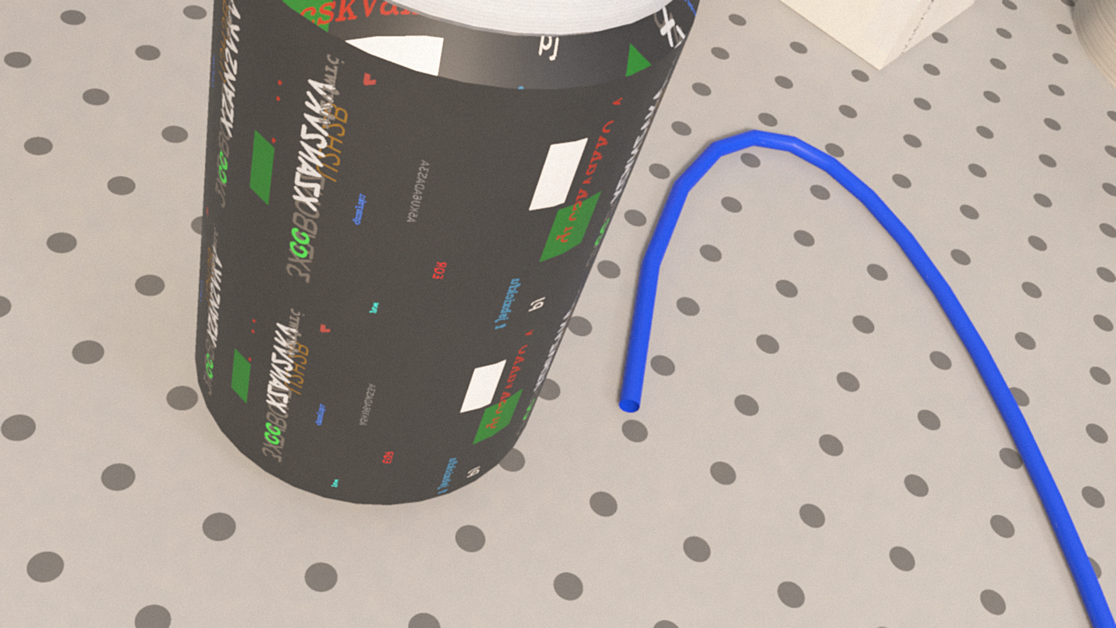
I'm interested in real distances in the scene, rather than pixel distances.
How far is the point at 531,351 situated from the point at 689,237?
0.116 metres

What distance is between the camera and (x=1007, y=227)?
364 mm

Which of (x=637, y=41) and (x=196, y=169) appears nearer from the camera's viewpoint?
(x=637, y=41)

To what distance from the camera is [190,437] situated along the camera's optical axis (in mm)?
245

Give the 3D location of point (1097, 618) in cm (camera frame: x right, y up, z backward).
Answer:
(12.3, -6.9, -27.1)

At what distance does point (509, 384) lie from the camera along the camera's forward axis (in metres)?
0.223

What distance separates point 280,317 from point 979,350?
19.7cm

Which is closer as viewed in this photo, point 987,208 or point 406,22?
point 406,22

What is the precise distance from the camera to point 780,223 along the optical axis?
33.8cm

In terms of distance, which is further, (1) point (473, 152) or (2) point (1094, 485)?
(2) point (1094, 485)

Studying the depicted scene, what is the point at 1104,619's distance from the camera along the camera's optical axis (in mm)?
270

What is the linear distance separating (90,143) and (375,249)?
0.140m

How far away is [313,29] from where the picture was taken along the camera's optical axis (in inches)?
6.28

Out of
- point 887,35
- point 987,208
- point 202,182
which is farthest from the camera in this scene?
point 887,35

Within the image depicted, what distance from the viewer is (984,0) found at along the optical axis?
45.3 centimetres

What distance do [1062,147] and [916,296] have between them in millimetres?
110

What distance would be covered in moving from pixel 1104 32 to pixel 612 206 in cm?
31.5

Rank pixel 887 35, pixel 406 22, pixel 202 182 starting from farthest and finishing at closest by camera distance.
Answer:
pixel 887 35, pixel 202 182, pixel 406 22

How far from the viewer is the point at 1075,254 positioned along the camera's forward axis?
0.364 metres

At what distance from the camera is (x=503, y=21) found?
156 millimetres

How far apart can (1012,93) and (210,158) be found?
12.16 inches

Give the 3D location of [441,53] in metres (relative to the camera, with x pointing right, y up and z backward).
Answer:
(-0.015, 0.035, -0.158)

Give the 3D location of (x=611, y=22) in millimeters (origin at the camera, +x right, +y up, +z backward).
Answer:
(7, 40, -163)
